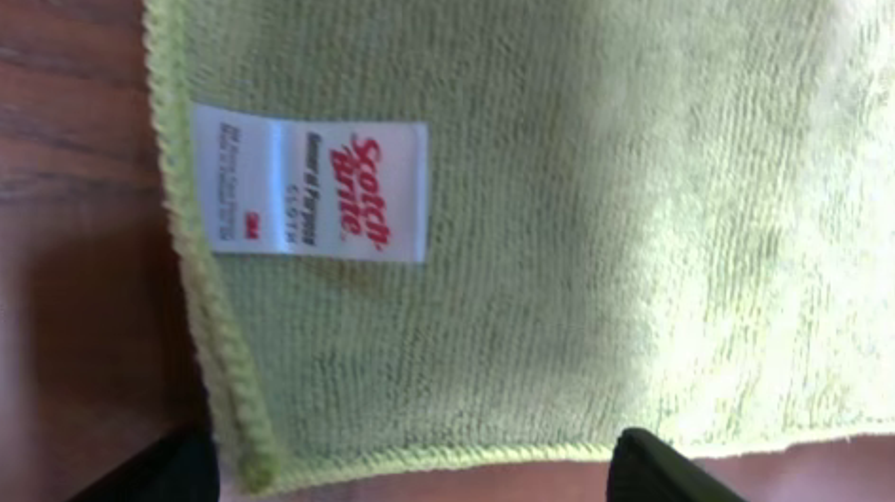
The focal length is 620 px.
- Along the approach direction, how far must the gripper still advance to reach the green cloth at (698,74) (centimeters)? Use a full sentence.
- The forward distance from the fingertips along the tool axis to the green cloth at (698,74) is 5.5 centimeters.
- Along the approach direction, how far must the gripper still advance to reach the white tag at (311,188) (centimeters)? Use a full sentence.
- The forward distance from the fingertips along the tool axis to the white tag at (311,188) is 2.1 centimeters.
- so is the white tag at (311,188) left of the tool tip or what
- yes
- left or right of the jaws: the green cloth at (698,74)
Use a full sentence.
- The green cloth at (698,74) is positioned to the gripper's right.
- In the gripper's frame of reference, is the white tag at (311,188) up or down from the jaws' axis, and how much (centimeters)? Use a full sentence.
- For the arm to point straight at the white tag at (311,188), its up/down shift in the end effector's frame is 3.6 centimeters up.
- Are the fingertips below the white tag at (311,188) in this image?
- Yes.
